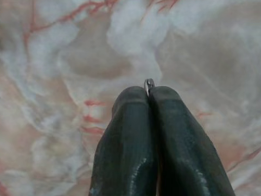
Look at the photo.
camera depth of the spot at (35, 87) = 0.23 meters
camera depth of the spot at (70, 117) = 0.25 meters
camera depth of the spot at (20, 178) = 0.30 meters
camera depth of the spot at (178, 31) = 0.20 meters
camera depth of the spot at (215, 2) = 0.19 meters
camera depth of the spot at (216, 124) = 0.26 meters
